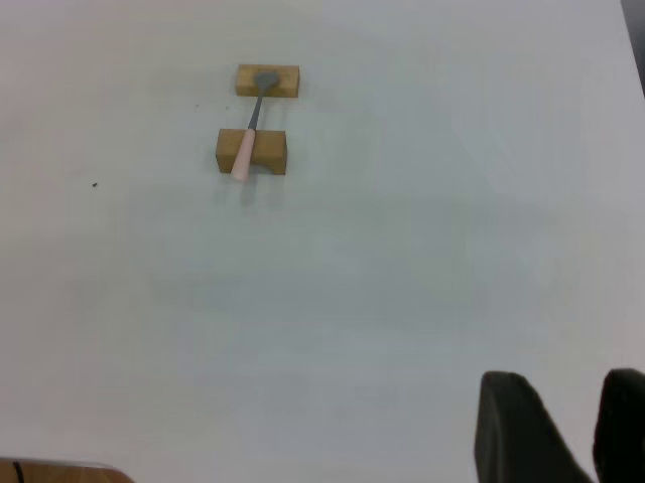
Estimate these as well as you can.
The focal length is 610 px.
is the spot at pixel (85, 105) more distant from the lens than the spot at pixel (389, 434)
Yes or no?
Yes
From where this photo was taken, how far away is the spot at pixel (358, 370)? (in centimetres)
The depth is 47.4 cm.
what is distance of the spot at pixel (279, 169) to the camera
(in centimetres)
Its depth is about 55.5 cm.
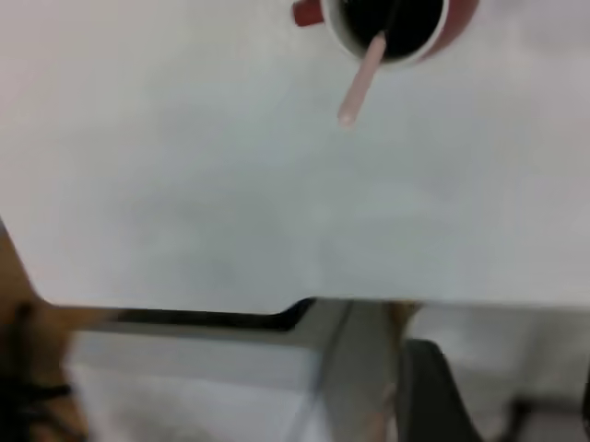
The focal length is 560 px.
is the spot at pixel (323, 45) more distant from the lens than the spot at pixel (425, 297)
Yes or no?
No
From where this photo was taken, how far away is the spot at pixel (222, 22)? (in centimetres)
The depth is 48.3 cm.
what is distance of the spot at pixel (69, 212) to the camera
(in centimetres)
Its depth is about 68.4 cm.
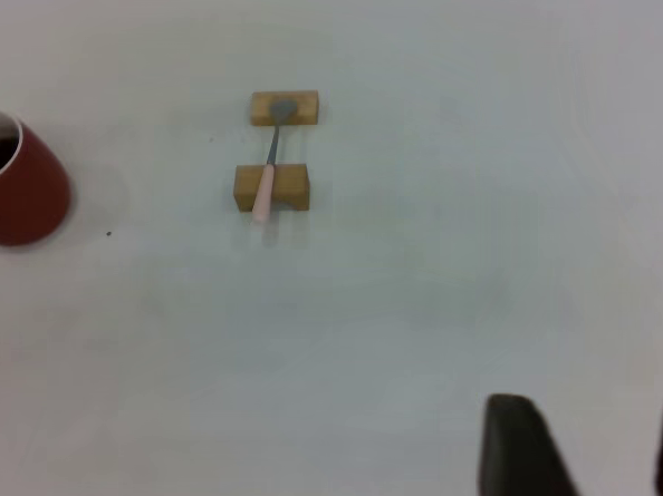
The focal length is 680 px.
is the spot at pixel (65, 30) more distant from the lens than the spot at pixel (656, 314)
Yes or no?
Yes
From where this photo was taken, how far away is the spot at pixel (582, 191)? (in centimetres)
The depth is 57.7 cm.
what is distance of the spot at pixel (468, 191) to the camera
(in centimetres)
Its depth is about 58.1 cm.
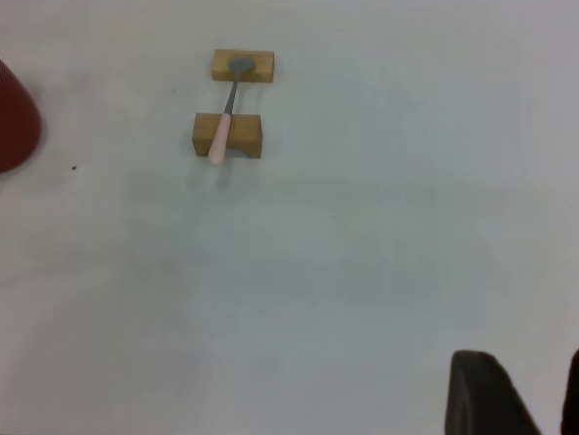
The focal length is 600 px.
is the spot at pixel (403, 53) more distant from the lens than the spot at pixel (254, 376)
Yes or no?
Yes
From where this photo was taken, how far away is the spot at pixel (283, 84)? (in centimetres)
The depth is 60.2 cm.
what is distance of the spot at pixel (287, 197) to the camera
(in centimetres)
Its depth is about 53.9 cm.
